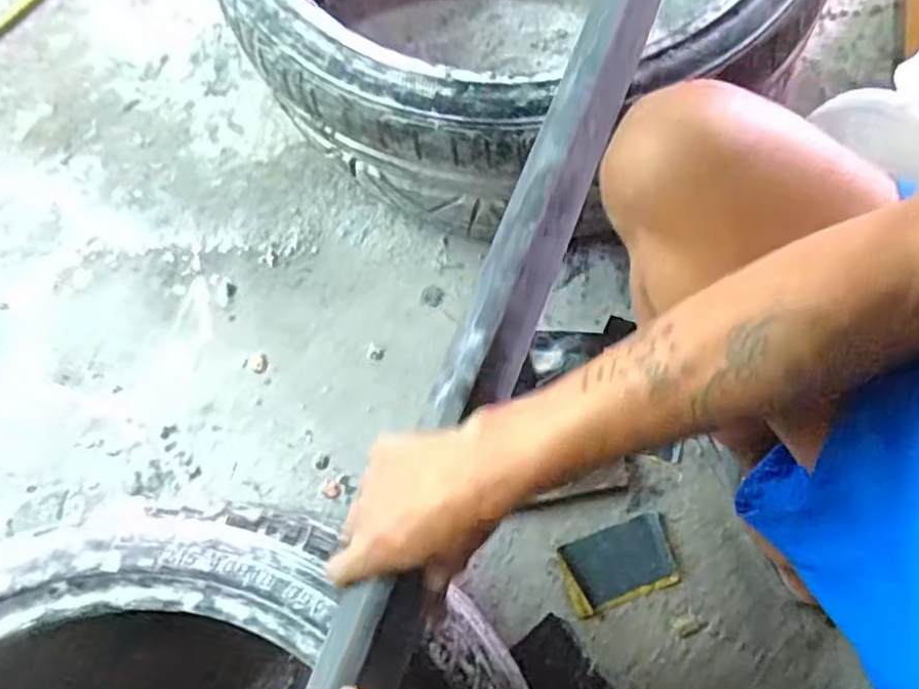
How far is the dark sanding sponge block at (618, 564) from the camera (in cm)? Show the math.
Edges: (564, 585), (671, 542)
True span ~ 11.9 cm
Span in the image = sqrt((671 - 564)**2 + (585 - 542)**2) = 115 px
Focal length ~ 690 px
Distance from the camera = focal length * true span / span in the image = 690 * 11.9 / 115 = 71.4 cm
